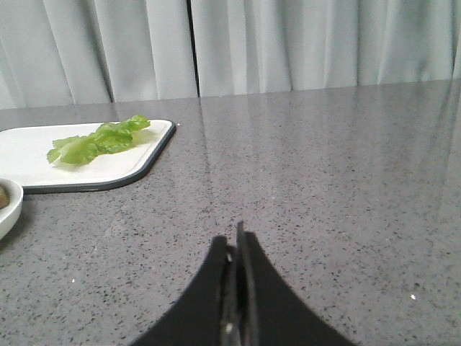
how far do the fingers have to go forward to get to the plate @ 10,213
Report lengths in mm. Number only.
176

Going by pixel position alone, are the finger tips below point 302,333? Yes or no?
No

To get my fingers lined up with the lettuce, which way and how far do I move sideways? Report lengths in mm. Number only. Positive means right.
-162

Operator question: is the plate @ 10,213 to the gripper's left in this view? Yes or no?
Yes

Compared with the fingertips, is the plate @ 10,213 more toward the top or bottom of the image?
Top

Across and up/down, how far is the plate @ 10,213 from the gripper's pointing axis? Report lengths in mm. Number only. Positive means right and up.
-193, -77

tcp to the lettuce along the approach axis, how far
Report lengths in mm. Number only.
363

